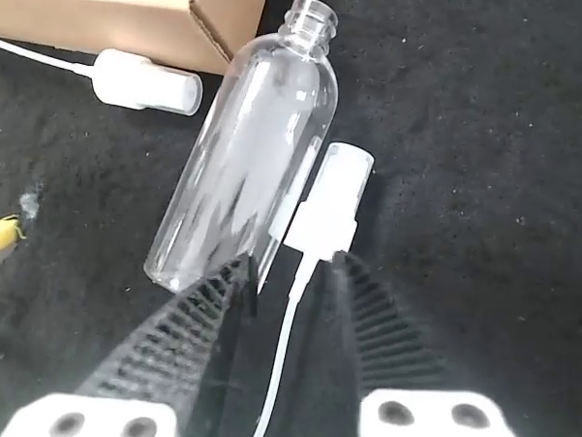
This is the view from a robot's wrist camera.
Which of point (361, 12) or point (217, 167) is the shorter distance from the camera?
point (217, 167)
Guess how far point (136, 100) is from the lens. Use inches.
6.8
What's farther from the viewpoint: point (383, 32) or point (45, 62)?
point (45, 62)
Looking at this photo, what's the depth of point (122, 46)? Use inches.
6.6
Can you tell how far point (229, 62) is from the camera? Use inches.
6.1
